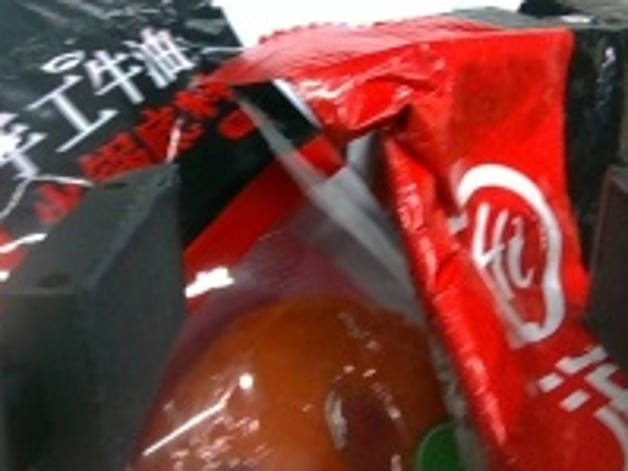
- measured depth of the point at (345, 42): 89 mm
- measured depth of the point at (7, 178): 116 mm
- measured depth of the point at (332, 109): 76 mm
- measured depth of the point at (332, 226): 123 mm
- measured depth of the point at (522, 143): 103 mm
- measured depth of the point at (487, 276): 90 mm
